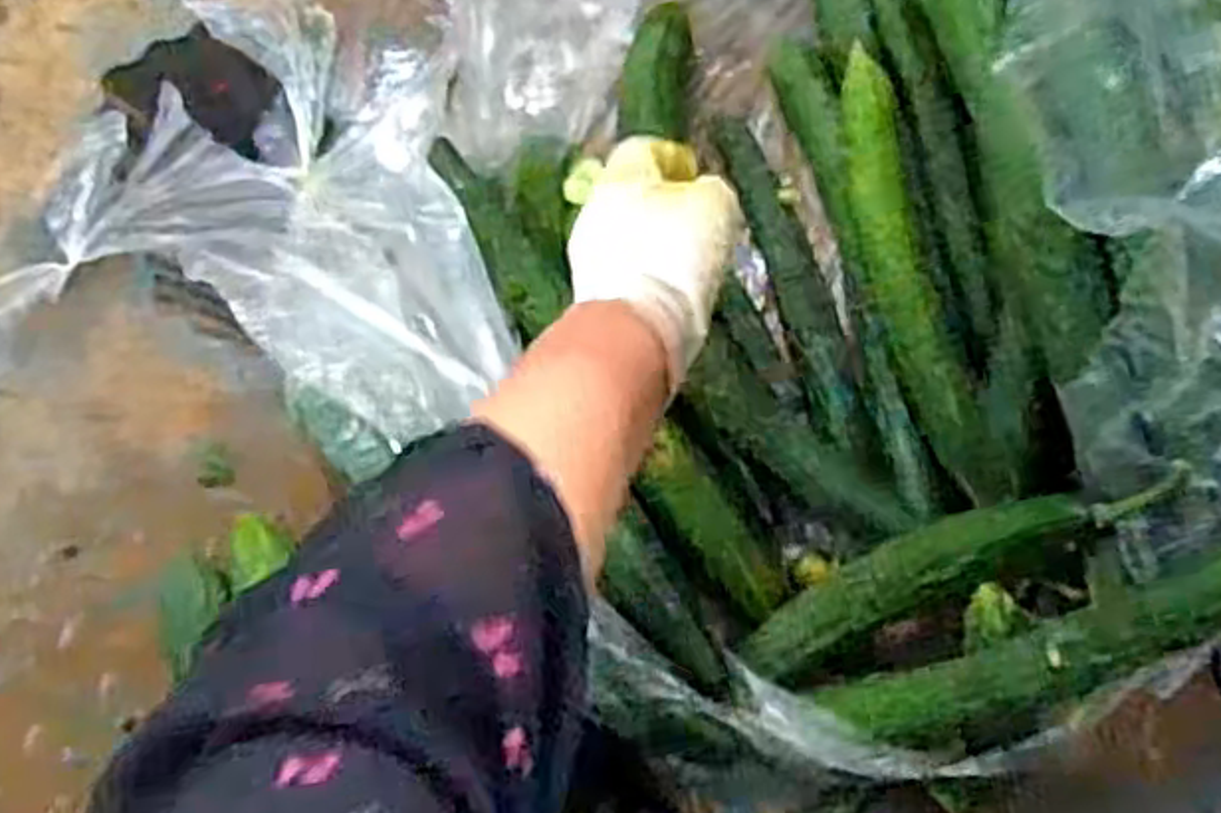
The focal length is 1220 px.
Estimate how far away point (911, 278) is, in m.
0.635
